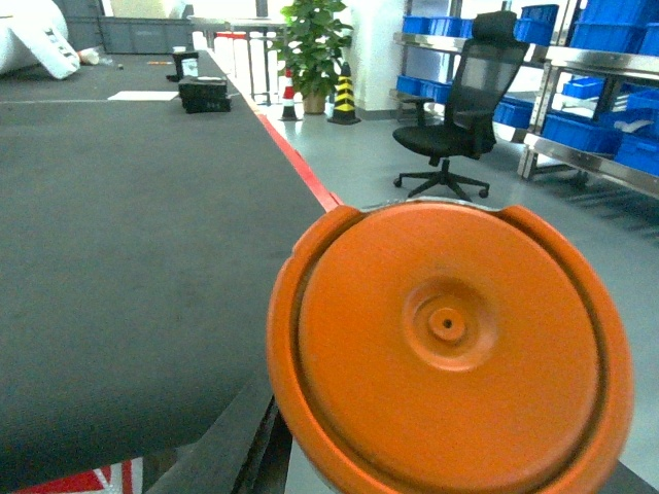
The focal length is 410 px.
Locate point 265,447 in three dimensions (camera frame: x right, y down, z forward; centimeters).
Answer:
(-1.2, 3.1, 6.7)

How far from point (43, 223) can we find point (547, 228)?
2.408 ft

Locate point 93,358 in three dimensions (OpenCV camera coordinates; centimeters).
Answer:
(-23.3, 9.8, 39.3)

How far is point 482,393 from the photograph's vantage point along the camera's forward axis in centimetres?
6.5

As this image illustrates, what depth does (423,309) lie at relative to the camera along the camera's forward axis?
0.066 meters

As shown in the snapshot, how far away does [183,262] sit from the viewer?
54.1cm

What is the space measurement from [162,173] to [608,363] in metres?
0.876

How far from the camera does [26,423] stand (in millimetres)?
342

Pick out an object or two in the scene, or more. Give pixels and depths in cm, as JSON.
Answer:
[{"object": "orange cap", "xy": [448, 346], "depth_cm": 6.5}]

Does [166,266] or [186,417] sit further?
[166,266]

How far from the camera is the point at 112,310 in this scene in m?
0.452

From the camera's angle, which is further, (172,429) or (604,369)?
(172,429)

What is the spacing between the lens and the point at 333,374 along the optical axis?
6.5 cm

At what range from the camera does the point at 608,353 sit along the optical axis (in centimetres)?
6.5

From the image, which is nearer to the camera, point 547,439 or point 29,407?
point 547,439

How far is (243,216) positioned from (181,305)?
23.8 centimetres

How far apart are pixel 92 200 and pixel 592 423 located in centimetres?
79.8

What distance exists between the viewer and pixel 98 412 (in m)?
0.356
